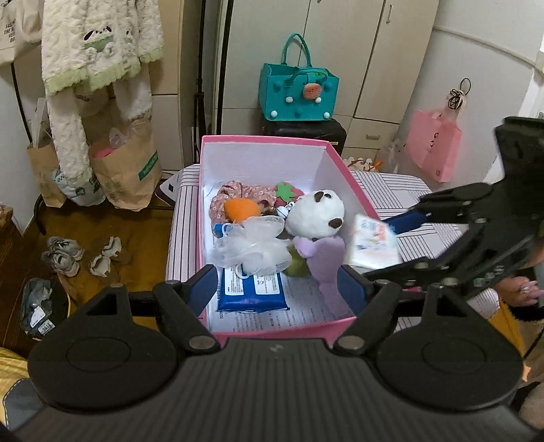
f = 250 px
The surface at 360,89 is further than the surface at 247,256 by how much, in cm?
The surface at 360,89 is farther by 83.6 centimeters.
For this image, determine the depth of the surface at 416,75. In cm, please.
Close to 108.5 centimeters.
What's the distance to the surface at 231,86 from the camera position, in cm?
That's 98.0 centimeters.
